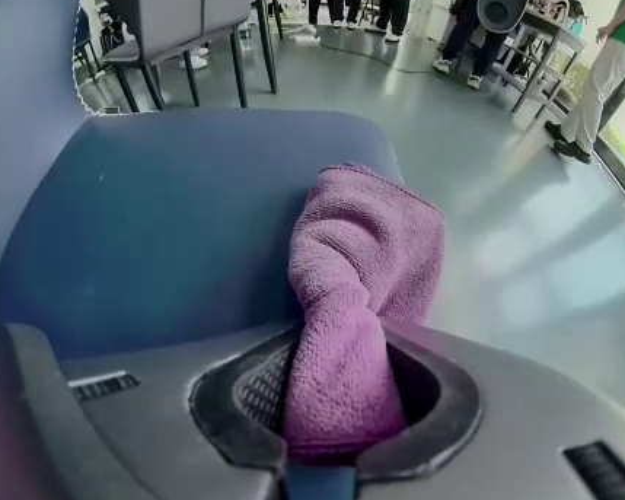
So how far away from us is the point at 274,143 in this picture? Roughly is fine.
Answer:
Approximately 18 cm.
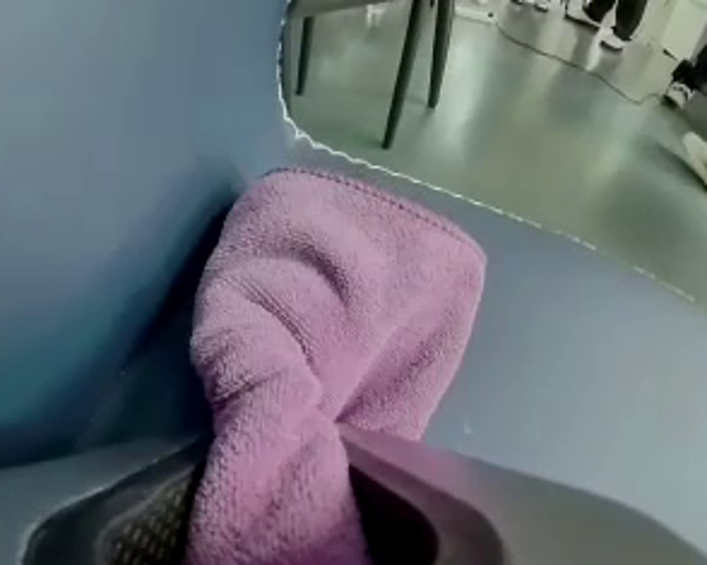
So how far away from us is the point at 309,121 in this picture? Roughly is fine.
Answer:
Approximately 91 cm.
